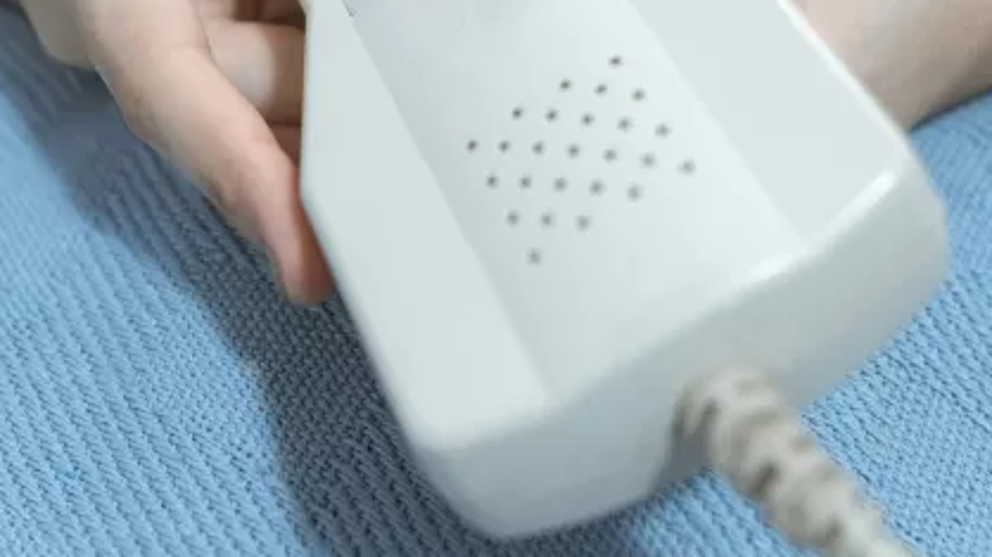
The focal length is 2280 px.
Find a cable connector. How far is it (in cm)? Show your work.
Position in the image: (779, 465)
Endpoints: (696, 385), (867, 543)
Size in pixels = sqrt((867 - 696)**2 + (543 - 385)**2) = 233 px
Actual size ~ 3.9 cm
Distance from the camera = focal length * actual size / size in pixels = 2280 * 3.9 / 233 = 38.2 cm
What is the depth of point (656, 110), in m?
0.397
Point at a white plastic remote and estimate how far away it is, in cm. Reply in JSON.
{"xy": [561, 136], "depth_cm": 40.1}
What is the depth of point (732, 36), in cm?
40.3
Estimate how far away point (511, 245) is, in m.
0.394
